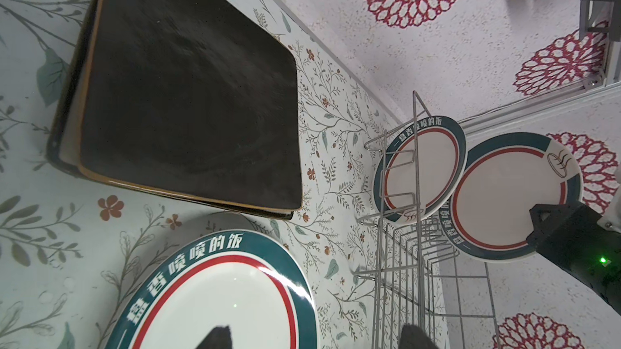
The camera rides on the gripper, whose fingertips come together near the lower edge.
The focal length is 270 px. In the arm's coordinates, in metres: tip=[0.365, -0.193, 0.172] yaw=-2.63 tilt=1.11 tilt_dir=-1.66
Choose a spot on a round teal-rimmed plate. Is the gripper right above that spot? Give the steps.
Round teal-rimmed plate: pixel (442, 136)
Spot straight below the gripper: (144, 321)
Offset right in the image ≈ 0.338 m
Offset up in the image ≈ 0.234 m
Image right, in the arm's axes = (cos(yaw), sin(yaw)) = (cos(-2.63), sin(-2.63)) = (-0.872, -0.490)
Image up, in the arm's axes = (-sin(yaw), cos(yaw)) = (0.490, -0.872)
Move = offset right * image right + offset up * image up = 0.338 * (-0.872, -0.490) + 0.234 * (0.490, -0.872) = (-0.180, -0.370) m
New position = tip + move = (0.365, -0.193) + (-0.180, -0.370) = (0.185, -0.563) m
Distance to move = sqrt((-0.180)^2 + (-0.370)^2) = 0.411 m
Lined up (within 0.02 m)? 0.411 >= 0.02, so no
